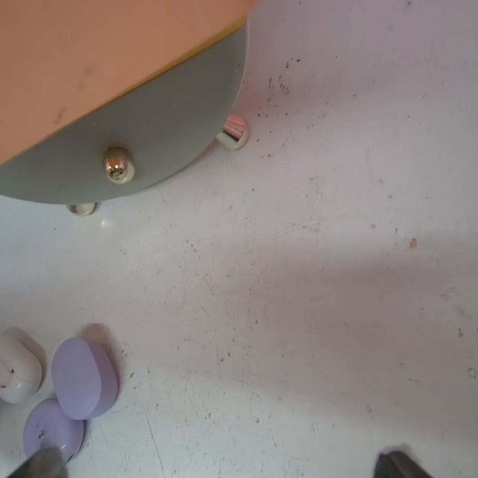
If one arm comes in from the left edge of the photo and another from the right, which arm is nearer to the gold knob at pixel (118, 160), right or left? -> Left.
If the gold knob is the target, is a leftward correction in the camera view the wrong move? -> No.
